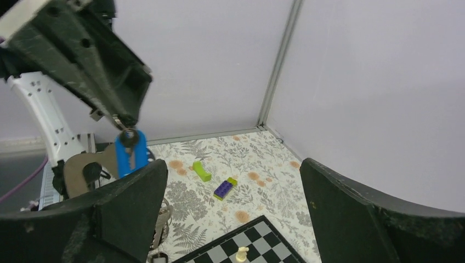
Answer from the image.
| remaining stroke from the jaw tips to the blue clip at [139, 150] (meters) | 0.025 |
